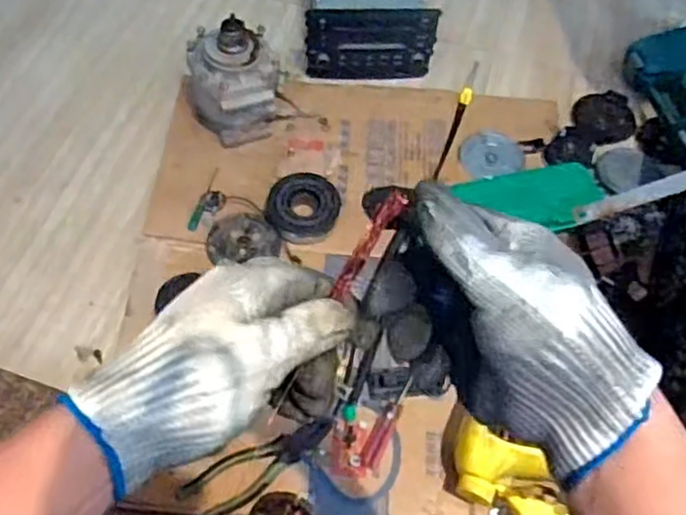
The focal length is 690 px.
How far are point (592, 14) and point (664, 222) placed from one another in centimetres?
49.9

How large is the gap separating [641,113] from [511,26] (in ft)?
0.969

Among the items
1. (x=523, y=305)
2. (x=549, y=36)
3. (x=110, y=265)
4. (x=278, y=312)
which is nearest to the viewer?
(x=523, y=305)

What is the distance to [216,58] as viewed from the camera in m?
1.006

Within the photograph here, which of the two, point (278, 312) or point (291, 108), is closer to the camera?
point (278, 312)

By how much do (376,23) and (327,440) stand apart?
65.9 cm

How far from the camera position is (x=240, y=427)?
30.4 centimetres

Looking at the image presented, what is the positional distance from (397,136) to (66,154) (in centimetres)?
53.6

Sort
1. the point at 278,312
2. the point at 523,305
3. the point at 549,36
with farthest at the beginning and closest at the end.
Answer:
the point at 549,36
the point at 278,312
the point at 523,305

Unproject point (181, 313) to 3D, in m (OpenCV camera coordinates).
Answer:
(-0.073, 0.026, 0.310)

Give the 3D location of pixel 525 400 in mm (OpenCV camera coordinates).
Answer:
(80, 63, 309)

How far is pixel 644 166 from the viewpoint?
3.664 ft

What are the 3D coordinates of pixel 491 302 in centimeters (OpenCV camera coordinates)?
(6.3, 1.9, 30.1)

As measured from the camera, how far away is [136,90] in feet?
3.870

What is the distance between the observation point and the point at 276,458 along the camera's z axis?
32.51 inches

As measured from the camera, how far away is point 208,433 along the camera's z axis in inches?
11.79

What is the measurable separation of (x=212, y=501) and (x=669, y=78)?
3.143 feet

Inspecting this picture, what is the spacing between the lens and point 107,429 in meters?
0.284

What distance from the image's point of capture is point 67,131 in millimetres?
1133

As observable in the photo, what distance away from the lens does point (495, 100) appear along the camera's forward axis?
1162 millimetres

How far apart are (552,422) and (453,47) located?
1065mm

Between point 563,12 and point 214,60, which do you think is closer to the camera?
point 214,60

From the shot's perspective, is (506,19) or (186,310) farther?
(506,19)
